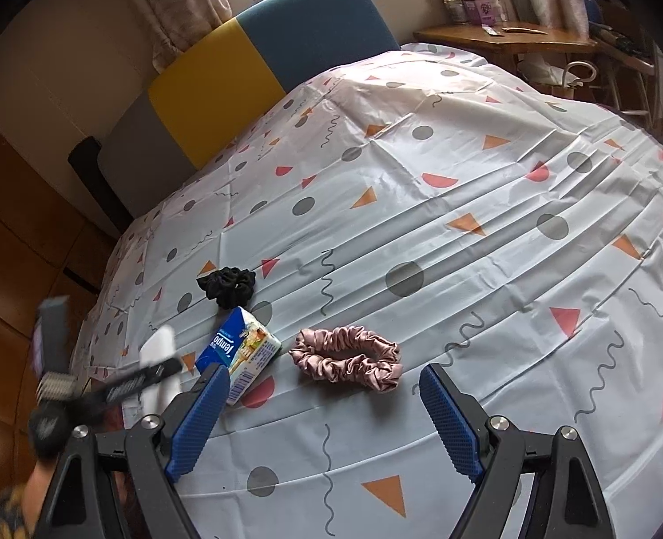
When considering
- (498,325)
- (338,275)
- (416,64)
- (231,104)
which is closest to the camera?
(498,325)

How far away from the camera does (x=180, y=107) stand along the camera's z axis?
2.117ft

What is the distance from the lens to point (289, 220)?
1.039 ft

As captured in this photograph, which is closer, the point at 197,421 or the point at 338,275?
the point at 197,421

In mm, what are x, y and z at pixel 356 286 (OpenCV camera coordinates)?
(21, 14, 222)

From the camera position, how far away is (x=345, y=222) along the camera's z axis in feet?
0.889

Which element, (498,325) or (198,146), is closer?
(498,325)

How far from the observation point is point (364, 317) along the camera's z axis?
0.203 metres

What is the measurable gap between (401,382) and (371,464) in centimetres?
5.9

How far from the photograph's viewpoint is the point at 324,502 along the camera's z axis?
13.3 cm

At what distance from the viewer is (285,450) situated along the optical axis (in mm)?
166

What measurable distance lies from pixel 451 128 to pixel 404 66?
215 millimetres

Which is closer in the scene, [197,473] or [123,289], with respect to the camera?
[197,473]

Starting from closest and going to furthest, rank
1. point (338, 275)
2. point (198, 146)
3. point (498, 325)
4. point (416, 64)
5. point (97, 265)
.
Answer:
point (498, 325), point (338, 275), point (416, 64), point (198, 146), point (97, 265)

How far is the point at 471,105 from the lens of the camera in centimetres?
26.1

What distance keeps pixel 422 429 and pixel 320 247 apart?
0.185 m

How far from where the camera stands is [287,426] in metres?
0.178

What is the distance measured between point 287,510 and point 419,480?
96mm

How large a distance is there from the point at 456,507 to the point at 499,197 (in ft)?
0.794

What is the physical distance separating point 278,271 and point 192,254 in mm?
195

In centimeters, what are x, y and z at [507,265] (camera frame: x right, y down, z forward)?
(13.2, -0.6, 17.4)

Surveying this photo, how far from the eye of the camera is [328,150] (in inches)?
14.44

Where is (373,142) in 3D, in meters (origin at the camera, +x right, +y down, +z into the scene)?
(0.055, -0.166, 0.328)
